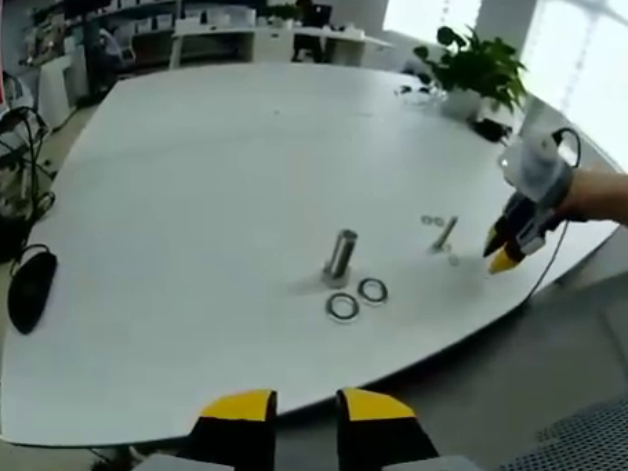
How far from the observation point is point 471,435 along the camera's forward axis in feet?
0.710

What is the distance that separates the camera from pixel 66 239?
0.307 metres

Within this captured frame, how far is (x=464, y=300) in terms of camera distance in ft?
1.098

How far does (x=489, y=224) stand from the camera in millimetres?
466

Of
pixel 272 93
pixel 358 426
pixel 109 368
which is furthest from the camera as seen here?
pixel 272 93

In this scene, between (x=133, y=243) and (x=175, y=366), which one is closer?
(x=175, y=366)

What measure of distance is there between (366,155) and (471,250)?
270 millimetres

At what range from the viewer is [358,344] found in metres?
0.276

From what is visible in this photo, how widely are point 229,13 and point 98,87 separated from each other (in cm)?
201.0

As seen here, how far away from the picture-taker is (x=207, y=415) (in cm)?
8.3

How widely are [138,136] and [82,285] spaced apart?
38.5 centimetres

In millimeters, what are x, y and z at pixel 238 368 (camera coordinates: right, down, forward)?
(-69, 121, 242)

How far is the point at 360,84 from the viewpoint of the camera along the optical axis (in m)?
0.962

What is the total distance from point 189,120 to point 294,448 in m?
0.640

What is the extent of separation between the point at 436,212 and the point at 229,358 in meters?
0.385

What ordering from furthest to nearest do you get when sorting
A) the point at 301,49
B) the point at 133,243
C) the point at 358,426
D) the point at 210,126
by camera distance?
the point at 301,49 → the point at 210,126 → the point at 133,243 → the point at 358,426

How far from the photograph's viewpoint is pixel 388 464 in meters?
0.060

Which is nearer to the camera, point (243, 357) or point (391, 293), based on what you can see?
point (243, 357)

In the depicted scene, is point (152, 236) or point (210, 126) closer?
point (152, 236)

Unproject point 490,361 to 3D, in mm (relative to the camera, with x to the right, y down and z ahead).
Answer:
(217, 145, 283)

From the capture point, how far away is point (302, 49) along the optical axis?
3.081m

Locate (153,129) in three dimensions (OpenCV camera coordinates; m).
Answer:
(-0.347, -0.242, 0.545)

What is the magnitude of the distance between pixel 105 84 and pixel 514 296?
4.380 metres
